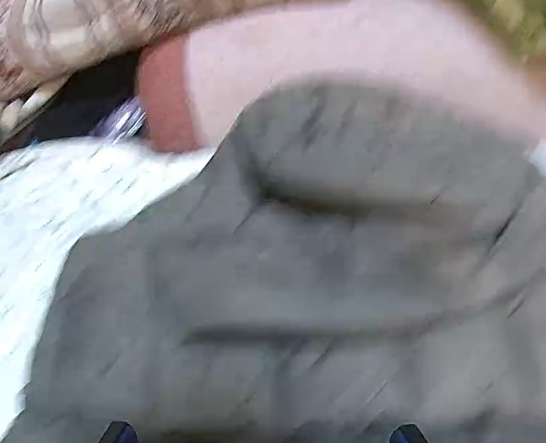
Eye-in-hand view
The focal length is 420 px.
Looking at this photo, what's the depth of the point at (178, 434) in cm? Digits only.
20.9
Judge whether the point at (339, 5) lies more than 81 cm away from the camera.
No.
please estimate depth for the point at (485, 196)
(Unit: cm) Digits only.
24.2
please estimate depth for the point at (113, 409)
(Unit: cm) Digits only.
22.3
Which is closest to the camera between the point at (86, 133) and the point at (540, 139)?
point at (540, 139)
